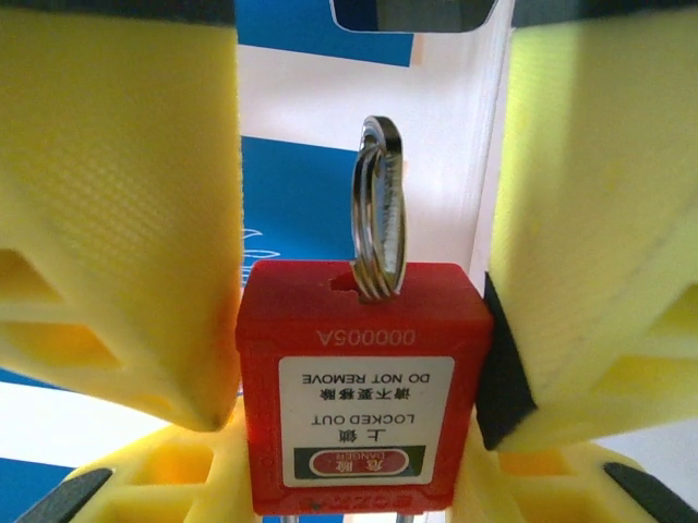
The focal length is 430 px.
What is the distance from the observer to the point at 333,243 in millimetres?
625

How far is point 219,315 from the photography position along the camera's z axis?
63mm

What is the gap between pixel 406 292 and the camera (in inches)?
2.73

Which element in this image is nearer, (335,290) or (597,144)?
(597,144)

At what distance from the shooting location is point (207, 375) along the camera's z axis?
2.41 inches

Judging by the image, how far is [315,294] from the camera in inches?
2.68

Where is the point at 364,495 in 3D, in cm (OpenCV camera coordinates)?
(0.3, 4.3, 7.7)

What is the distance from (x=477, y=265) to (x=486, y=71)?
0.271 metres

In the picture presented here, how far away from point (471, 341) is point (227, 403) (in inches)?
1.55

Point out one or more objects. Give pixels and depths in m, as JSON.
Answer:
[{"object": "red safety padlock", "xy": [360, 372], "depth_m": 0.064}]

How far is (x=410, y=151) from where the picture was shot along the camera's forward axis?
23.90 inches

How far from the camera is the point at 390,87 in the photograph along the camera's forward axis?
0.599 meters

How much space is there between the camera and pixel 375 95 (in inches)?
23.66

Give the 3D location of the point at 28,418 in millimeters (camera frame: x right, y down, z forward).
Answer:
(-481, 237, 636)

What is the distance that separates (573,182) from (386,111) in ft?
1.948

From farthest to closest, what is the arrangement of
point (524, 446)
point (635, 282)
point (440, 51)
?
1. point (440, 51)
2. point (524, 446)
3. point (635, 282)

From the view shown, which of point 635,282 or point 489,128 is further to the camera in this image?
point 489,128

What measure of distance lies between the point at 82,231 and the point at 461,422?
6.0 centimetres
